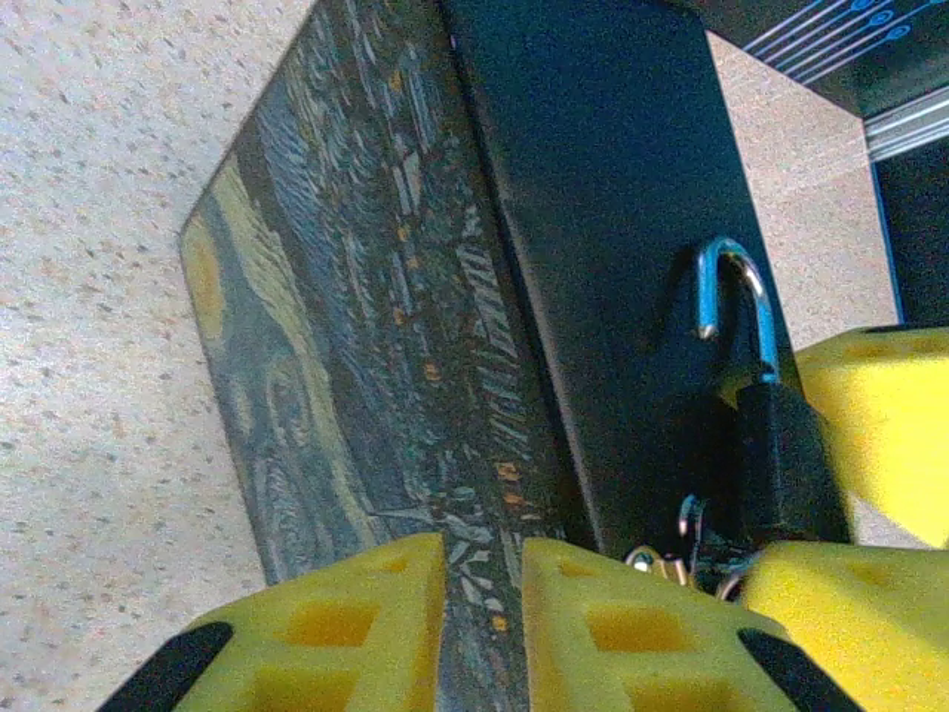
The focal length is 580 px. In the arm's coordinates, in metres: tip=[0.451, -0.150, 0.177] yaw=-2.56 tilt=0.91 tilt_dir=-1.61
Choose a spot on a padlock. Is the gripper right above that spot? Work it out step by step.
Padlock: at (789, 493)
Going straight down, the gripper lands at: (232, 520)
Offset right in the image: about 0.045 m
Offset up in the image: about 0.012 m
Image right, in the arm's axes = (cos(yaw), sin(yaw)) = (cos(-2.56), sin(-2.56)) = (-0.836, -0.549)
Image up, in the arm's axes = (-sin(yaw), cos(yaw)) = (0.549, -0.836)
Move = offset right * image right + offset up * image up = 0.045 * (-0.836, -0.549) + 0.012 * (0.549, -0.836) = (-0.031, -0.035) m
Target = tip + move = (0.451, -0.150) + (-0.031, -0.035) = (0.420, -0.185) m
Distance to move = sqrt((-0.031)^2 + (-0.035)^2) = 0.047 m
Lined up (within 0.02 m)? 0.047 >= 0.02, so no
